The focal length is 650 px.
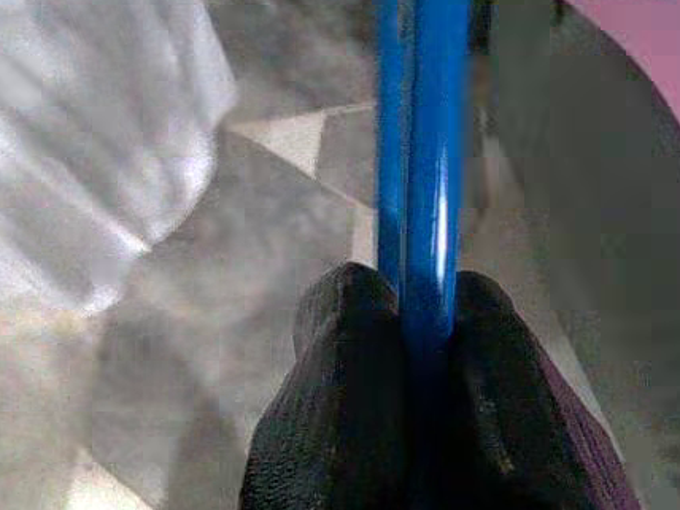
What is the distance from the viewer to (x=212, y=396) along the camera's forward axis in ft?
2.494

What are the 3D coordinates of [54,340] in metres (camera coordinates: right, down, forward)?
(-0.355, 0.107, 0.801)

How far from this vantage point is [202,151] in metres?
0.814

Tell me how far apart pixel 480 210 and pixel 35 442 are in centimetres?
60.4

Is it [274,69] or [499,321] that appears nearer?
[499,321]

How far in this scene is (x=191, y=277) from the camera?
0.816 metres

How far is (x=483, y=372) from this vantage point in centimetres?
6.6

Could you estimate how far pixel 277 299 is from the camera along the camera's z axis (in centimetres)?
79.9

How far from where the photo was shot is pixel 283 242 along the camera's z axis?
827mm

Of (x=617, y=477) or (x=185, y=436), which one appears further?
(x=185, y=436)

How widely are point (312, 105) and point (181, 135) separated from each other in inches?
8.29

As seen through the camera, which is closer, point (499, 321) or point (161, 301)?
point (499, 321)

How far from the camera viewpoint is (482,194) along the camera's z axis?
2.653ft

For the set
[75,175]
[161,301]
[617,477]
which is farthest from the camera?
[161,301]

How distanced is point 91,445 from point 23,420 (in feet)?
0.308

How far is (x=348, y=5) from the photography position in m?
0.946

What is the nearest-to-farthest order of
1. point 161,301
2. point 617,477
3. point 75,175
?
1. point 617,477
2. point 75,175
3. point 161,301

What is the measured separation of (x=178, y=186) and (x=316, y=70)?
11.09 inches

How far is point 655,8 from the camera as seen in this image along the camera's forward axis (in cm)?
36.3

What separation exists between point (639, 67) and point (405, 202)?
1.095 ft

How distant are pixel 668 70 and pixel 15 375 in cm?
76.8

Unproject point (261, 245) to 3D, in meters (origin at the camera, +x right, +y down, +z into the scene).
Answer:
(-0.101, -0.012, 0.827)

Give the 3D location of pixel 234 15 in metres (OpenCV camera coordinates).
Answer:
(-0.155, -0.352, 0.960)
